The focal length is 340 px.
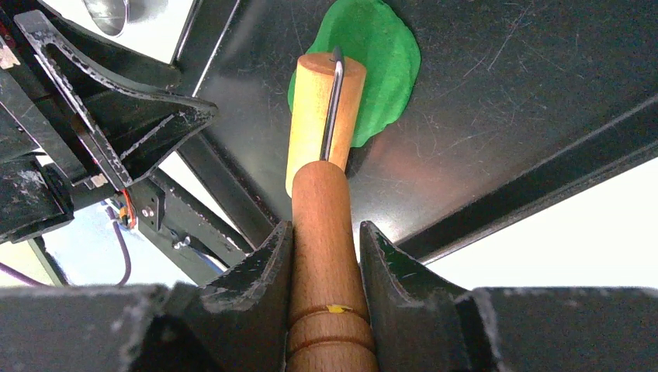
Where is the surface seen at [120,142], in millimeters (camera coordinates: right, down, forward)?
(-124, -26, 195)

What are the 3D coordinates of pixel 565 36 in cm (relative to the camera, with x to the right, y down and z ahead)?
(10.5, -6.8, 14.9)

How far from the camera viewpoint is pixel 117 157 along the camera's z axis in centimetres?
19.0

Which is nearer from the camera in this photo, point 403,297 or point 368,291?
point 403,297

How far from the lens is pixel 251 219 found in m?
0.306

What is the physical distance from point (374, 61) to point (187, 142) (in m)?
0.199

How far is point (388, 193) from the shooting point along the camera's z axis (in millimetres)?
233

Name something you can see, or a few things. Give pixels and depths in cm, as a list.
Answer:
- roller (312, 132): 19.2 cm
- dough (379, 53): 18.8 cm

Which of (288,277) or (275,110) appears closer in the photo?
(288,277)

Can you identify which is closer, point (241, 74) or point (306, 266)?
point (306, 266)

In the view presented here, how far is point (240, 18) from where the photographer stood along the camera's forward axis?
23.5 cm

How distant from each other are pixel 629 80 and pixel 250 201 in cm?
27.1

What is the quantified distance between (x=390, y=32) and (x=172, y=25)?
19.3cm

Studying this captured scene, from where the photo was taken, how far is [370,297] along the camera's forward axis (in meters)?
0.101

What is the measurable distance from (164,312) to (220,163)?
0.290 metres

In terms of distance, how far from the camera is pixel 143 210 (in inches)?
16.41

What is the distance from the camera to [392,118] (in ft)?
0.674

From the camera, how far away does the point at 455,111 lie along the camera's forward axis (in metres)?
0.187
